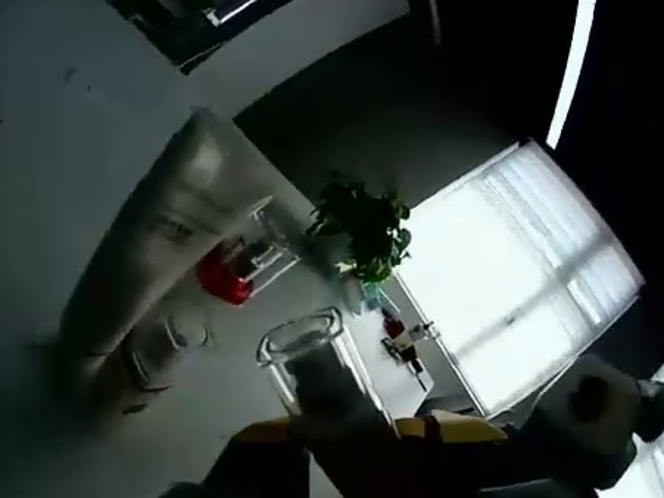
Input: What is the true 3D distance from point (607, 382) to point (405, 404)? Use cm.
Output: Roughly 81 centimeters.
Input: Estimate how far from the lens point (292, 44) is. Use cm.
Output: Roughly 244 centimeters.
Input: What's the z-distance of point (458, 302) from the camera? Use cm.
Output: Roughly 227 centimeters.
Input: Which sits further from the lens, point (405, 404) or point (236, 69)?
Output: Point (236, 69).
